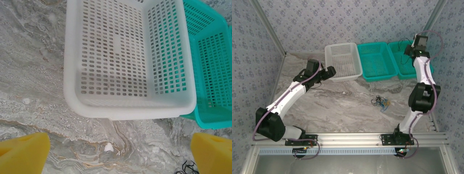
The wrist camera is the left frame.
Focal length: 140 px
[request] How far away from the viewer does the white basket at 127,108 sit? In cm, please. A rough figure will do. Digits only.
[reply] 21
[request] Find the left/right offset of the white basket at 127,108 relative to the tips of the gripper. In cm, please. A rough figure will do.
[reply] right by 1
